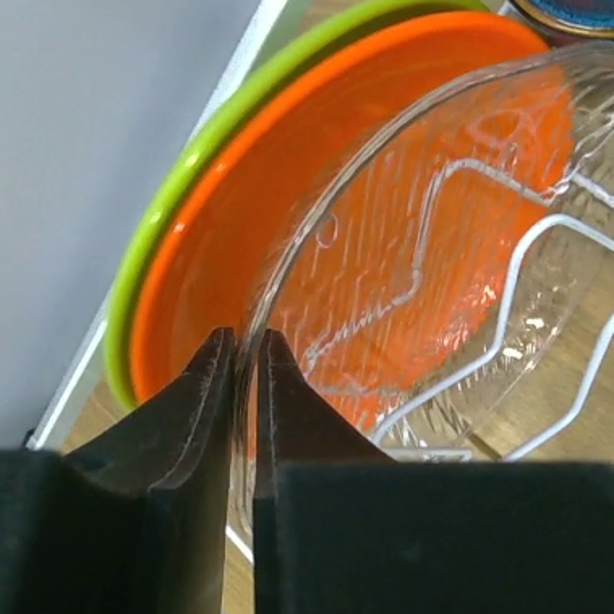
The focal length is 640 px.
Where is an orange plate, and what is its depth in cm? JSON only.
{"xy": [200, 287], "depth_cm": 14.9}
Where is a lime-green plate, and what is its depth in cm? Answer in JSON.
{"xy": [397, 7], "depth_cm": 13.6}
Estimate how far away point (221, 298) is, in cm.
15.6
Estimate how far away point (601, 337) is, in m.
0.220
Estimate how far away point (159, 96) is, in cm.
31.2
